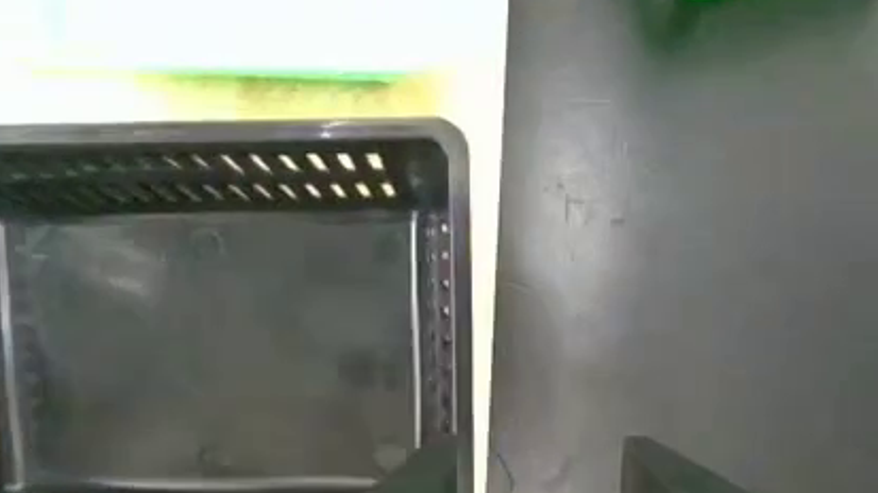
The black slotted basket at pixel [137, 313] appears at a camera distance of 8.9 inches.
The lateral move that lines the hand up with the black slotted basket at pixel [137, 313] is 4.9 inches left.
